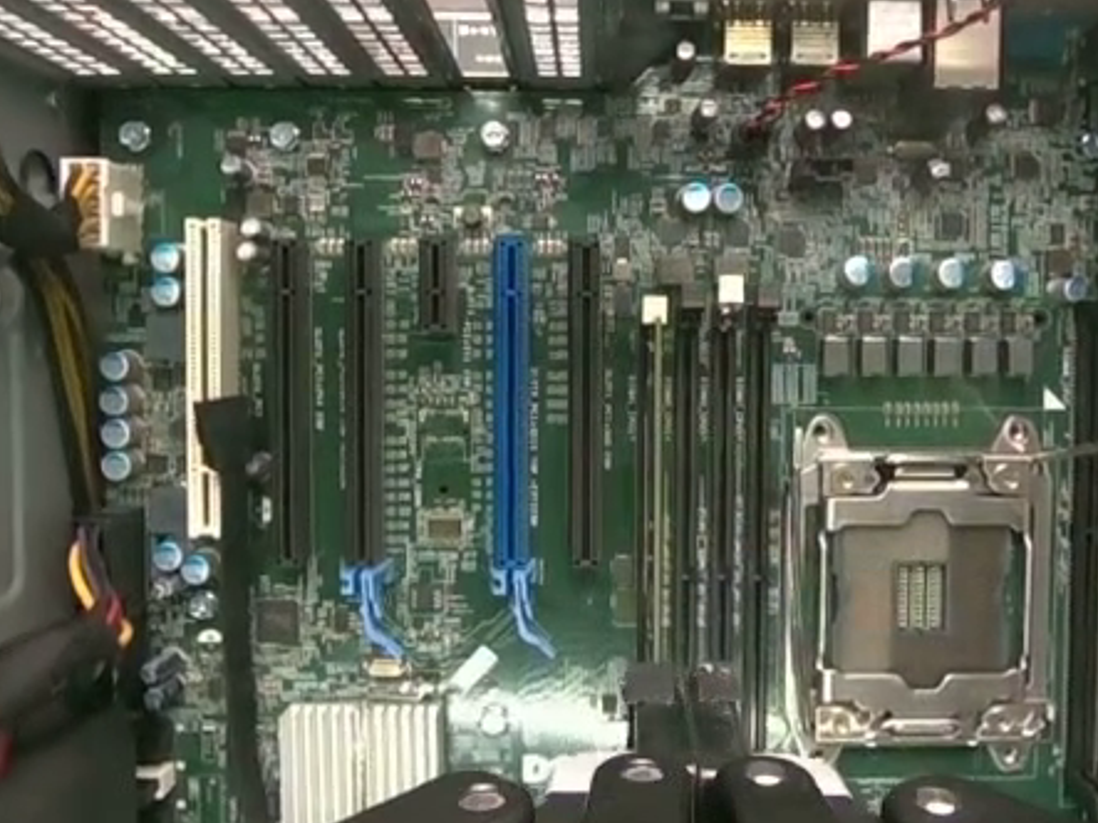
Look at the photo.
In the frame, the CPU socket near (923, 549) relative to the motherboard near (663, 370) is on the right.
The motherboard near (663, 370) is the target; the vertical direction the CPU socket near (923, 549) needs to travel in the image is up.
